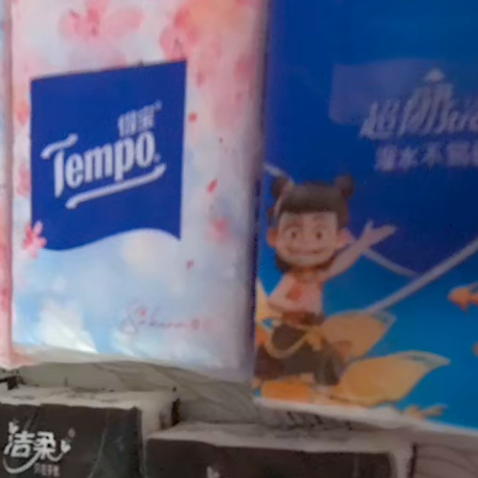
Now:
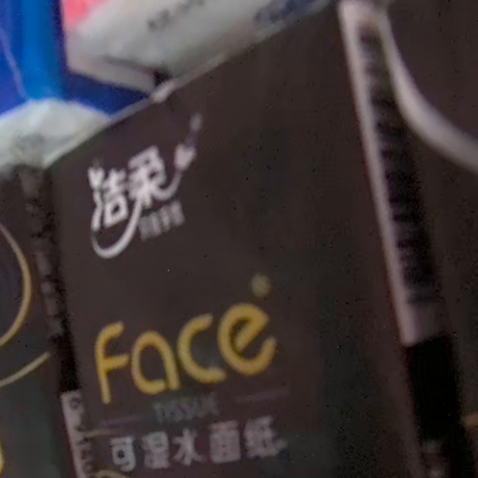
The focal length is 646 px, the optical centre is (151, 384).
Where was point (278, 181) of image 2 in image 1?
out of view
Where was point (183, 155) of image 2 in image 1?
out of view
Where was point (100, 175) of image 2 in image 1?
out of view
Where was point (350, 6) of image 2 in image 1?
out of view
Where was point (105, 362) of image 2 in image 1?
out of view
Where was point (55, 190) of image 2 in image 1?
out of view
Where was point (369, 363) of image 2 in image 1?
out of view
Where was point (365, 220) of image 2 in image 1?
out of view
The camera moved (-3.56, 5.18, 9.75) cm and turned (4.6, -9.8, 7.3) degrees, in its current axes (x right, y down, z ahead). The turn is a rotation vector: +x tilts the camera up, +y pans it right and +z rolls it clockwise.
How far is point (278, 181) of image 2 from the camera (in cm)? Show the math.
Same point in image 1: out of view, so can't triangulate
Depth ~ 6.5 cm
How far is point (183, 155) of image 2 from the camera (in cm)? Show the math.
Same point in image 1: out of view, so can't triangulate
Depth ~ 7.2 cm
